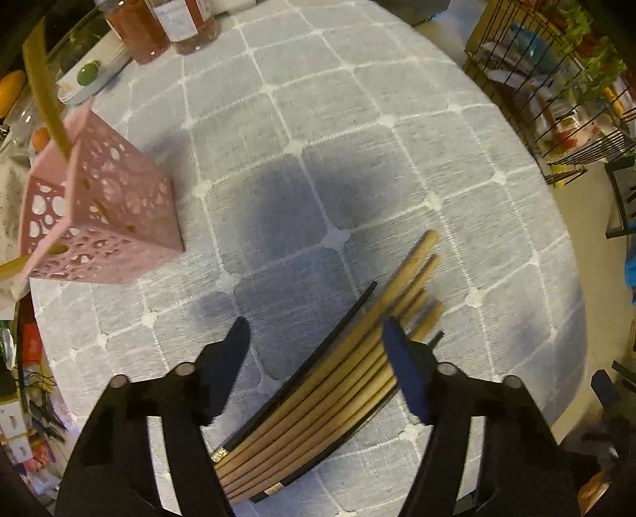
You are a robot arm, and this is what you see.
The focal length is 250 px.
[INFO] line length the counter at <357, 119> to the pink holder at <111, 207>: 166 millimeters
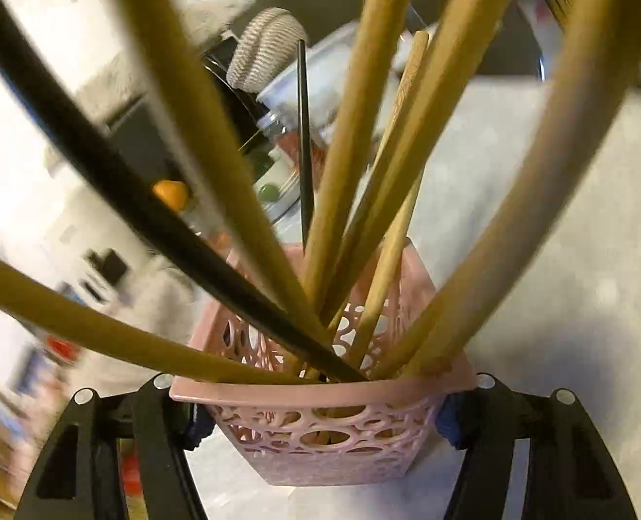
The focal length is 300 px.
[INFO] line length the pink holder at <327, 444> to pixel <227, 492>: 172 millimeters
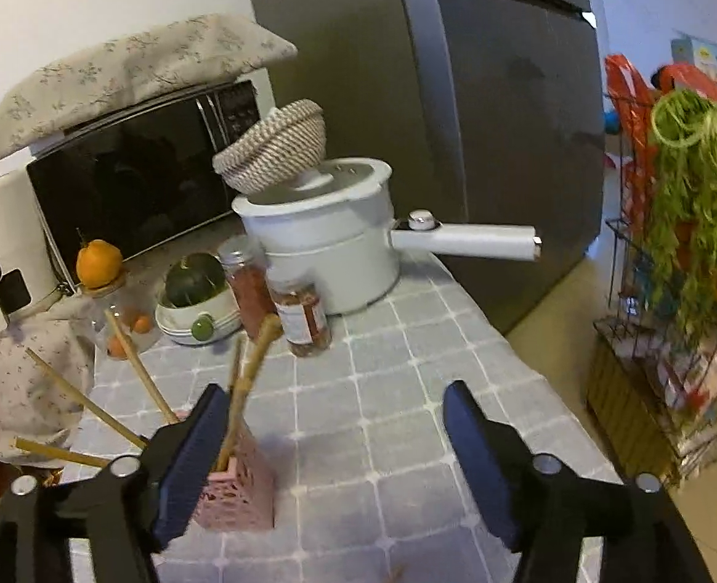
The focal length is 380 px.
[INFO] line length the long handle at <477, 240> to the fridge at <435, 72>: 288 millimeters
